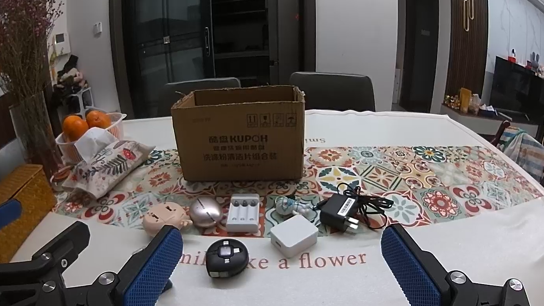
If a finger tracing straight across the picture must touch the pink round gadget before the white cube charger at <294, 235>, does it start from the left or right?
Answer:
left
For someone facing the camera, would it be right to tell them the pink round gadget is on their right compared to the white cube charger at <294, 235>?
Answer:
yes
